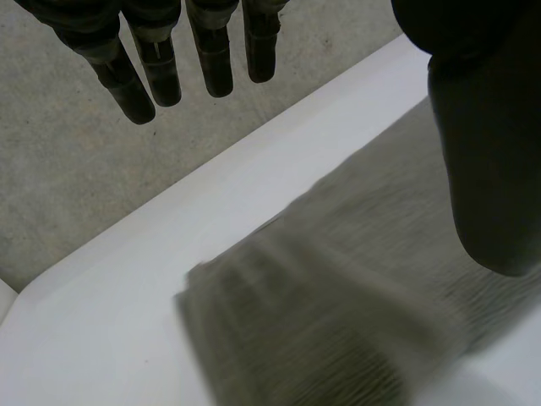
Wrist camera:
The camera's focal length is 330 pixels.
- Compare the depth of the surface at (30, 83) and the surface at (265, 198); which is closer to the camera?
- The surface at (265, 198), by the look of it.
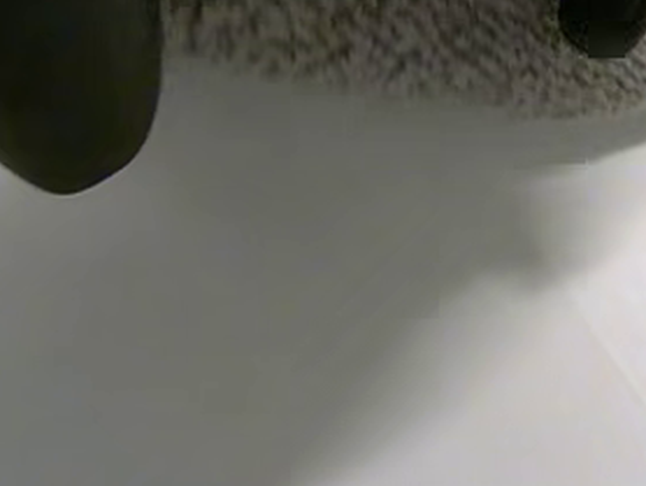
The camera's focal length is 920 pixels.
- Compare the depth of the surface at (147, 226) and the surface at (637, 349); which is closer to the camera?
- The surface at (147, 226), by the look of it.
